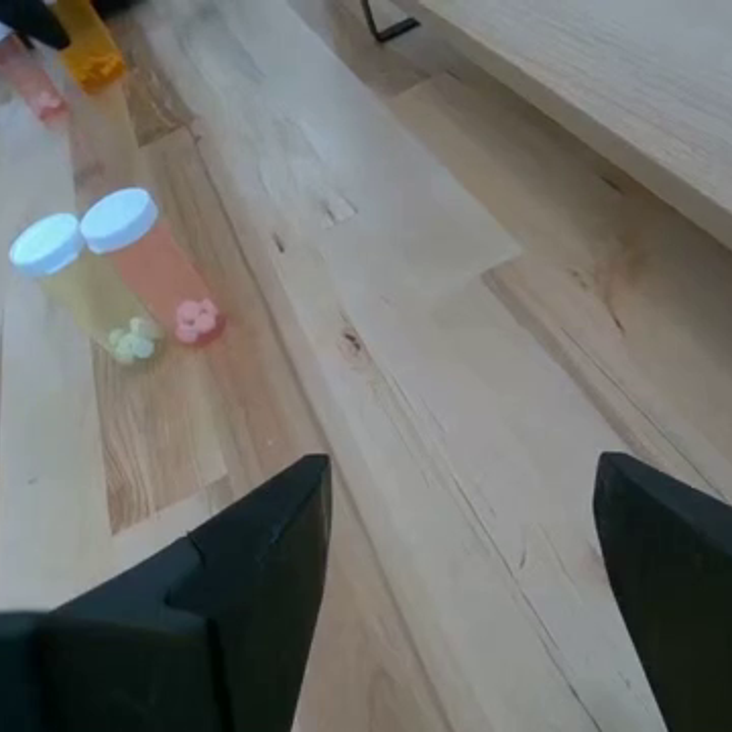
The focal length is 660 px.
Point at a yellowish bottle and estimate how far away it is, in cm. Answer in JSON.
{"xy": [76, 275], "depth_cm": 23.8}
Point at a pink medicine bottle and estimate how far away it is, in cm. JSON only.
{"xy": [125, 230], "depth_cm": 22.3}
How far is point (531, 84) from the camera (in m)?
0.240
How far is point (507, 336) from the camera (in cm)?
22.7
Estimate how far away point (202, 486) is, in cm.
22.4
